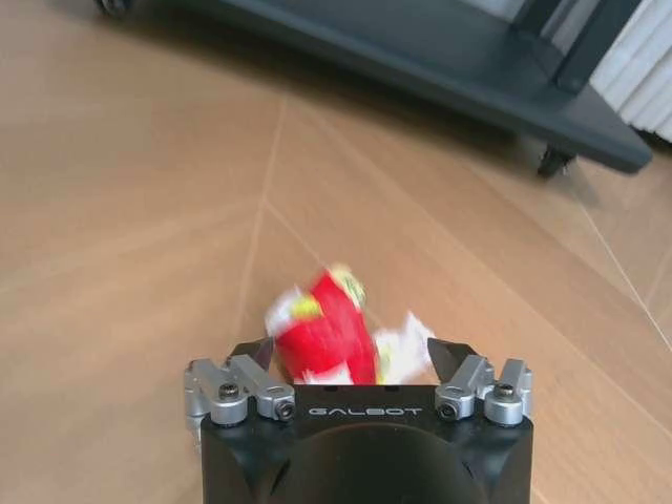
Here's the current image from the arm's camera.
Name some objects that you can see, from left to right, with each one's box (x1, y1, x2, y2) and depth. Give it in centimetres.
- black wheeled rack: [181, 0, 651, 176]; 47.4 cm
- red snack wrapper: [276, 268, 376, 384]; 20.2 cm
- white curtain: [463, 0, 672, 142]; 71.5 cm

